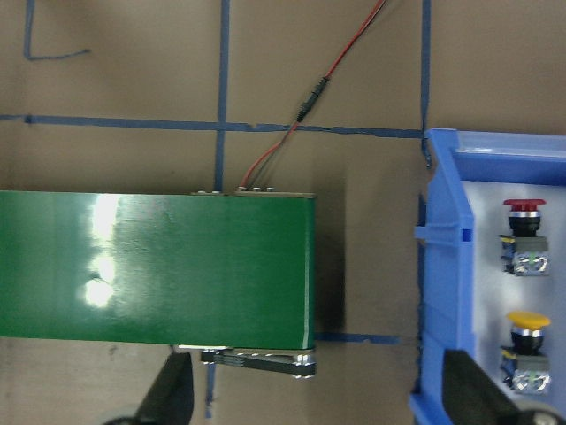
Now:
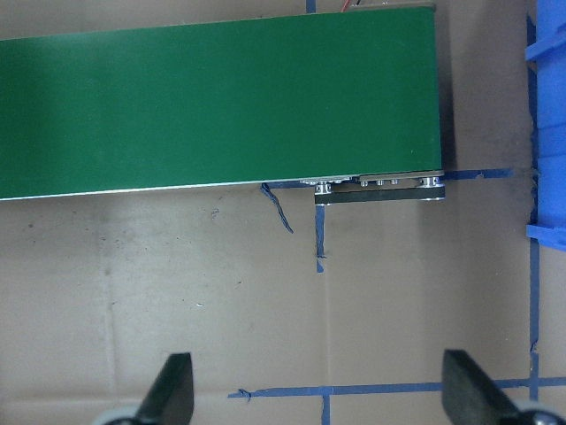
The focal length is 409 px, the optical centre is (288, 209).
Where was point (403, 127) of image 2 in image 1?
[276, 306]
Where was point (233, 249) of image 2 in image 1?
[127, 386]
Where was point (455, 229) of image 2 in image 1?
[340, 390]
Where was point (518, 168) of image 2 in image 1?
[404, 337]
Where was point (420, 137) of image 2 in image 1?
[291, 318]
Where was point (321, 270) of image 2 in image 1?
[209, 416]
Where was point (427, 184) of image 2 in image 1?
[298, 361]
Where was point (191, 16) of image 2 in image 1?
[110, 167]
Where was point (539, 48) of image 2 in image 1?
[426, 233]
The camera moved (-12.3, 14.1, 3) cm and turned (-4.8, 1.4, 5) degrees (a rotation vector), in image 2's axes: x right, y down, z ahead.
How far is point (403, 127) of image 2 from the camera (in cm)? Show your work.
Match in image 1: (276, 306)
Lens distortion: small
Corrected for the turn = (276, 306) rotated by (4.8, -1.4, -5) degrees = (273, 272)
Disparity in y = 272 - 127 = 145 px
Pixels from centre = 272 - 209 = 63 px
Depth = (focal length * move down - pixels from centre * move ahead) / disparity = (409 * 14.1 - 63 * 3) / 145 = (5766.9 - 189) / 145 = 5577.9 / 145 = 38.5 cm
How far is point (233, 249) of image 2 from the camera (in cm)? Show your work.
Match in image 1: (127, 386)
Lens distortion: small
Corrected for the turn = (127, 386) rotated by (4.8, -1.4, -5) degrees = (135, 361)
Disparity in y = 361 - 249 = 112 px
Pixels from centre = 361 - 209 = 152 px
Depth = (focal length * move down - pixels from centre * move ahead) / disparity = (409 * 14.1 - 152 * 3) / 112 = (5766.9 - 456) / 112 = 5310.9 / 112 = 47.4 cm
